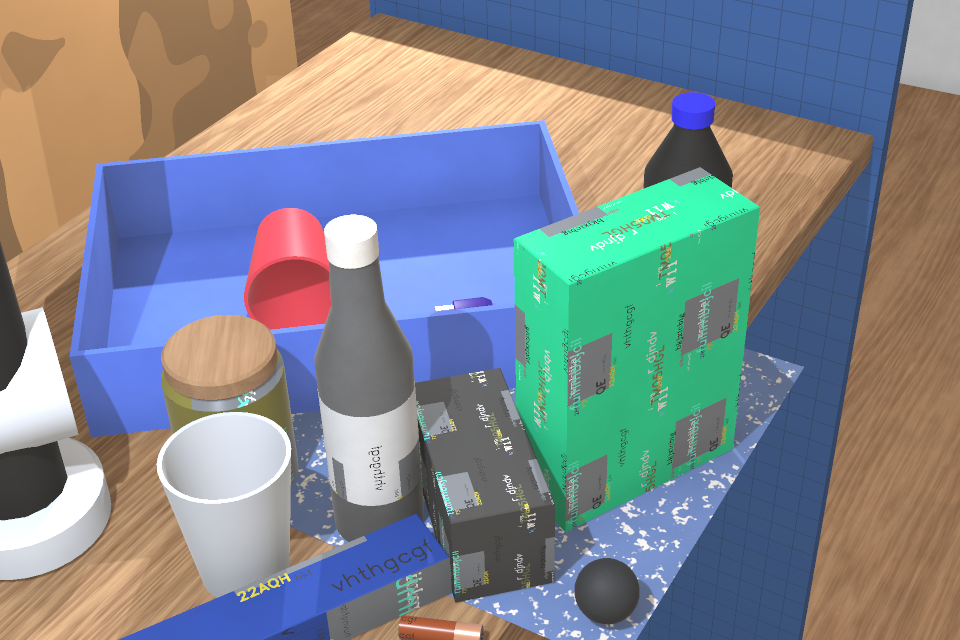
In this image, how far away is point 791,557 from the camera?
1.669 meters

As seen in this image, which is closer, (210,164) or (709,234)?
(709,234)

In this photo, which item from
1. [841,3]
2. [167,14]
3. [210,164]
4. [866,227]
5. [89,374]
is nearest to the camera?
[89,374]

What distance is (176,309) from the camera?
1114 millimetres

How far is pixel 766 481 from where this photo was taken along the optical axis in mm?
1623

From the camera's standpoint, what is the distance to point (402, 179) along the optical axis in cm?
120.5

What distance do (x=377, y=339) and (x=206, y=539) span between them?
0.521 feet

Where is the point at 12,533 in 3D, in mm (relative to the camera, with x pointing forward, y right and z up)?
(877, -296, -135)

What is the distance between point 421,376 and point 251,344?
159mm

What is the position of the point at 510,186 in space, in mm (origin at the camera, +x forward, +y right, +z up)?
(1225, 27, 118)

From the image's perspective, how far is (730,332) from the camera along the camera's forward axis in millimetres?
897

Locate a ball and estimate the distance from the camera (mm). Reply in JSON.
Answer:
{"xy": [607, 591], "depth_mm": 826}

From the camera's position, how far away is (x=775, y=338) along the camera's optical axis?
4.925 ft

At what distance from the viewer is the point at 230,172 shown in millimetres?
1176

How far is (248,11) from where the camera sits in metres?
1.581

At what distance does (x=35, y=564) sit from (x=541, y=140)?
1.805 feet

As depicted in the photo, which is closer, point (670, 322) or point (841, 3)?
point (670, 322)

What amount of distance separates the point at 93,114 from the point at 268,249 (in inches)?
18.10
